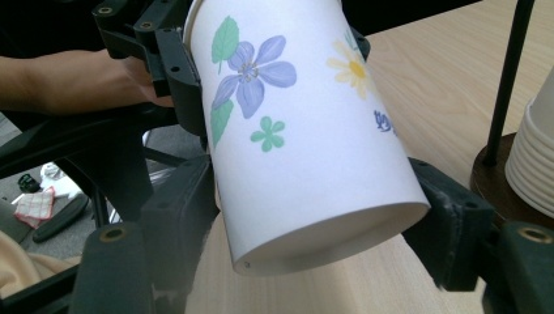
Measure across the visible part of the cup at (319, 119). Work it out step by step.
Real size ≈ 5.1 cm
Endpoints: (209, 144), (384, 105)
Size in the image = sqrt((384 - 209)^2 + (144 - 105)^2) = 179 px
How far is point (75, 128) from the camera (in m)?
0.330
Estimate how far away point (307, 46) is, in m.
0.076
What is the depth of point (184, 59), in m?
0.098
